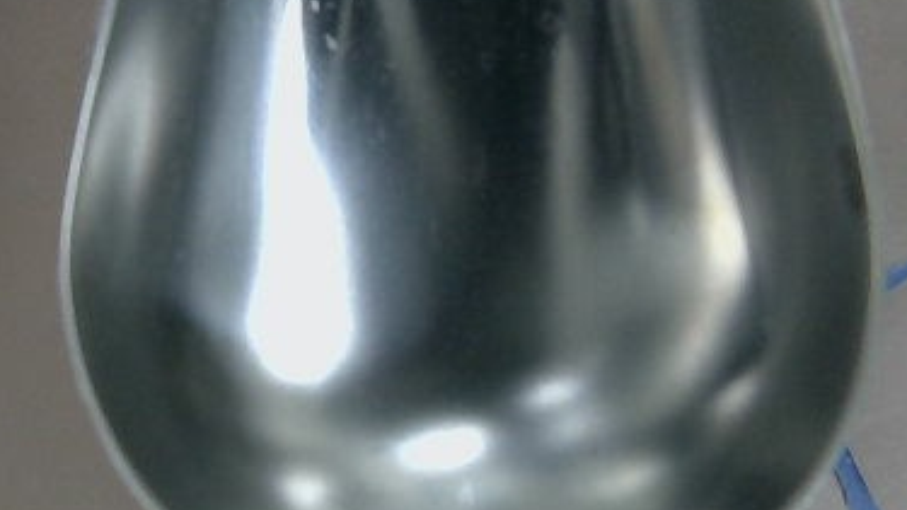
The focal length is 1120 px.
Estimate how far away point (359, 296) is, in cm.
14.7
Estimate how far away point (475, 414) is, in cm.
14.5
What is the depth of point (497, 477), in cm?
14.2
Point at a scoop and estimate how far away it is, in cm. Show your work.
Location: (470, 284)
Edge pixels: (71, 331), (862, 331)
Size in pixels = 862 − 71 = 791 px
True size ≈ 10.6 cm
Distance = focal length × true size / size in pixels = 1120 × 10.6 / 791 = 15.0 cm
